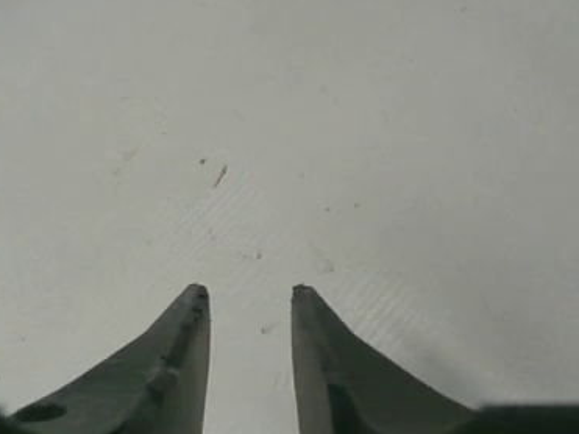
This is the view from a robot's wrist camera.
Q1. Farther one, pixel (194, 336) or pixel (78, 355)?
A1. Pixel (78, 355)

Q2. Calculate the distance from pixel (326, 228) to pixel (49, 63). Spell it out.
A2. Ten inches

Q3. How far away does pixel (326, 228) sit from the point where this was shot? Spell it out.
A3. Fourteen inches

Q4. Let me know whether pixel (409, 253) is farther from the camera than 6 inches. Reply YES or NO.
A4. YES

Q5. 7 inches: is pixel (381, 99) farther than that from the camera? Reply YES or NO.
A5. YES

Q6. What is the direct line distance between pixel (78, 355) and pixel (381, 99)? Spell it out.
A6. Nine inches

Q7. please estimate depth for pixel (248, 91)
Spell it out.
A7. Fifteen inches

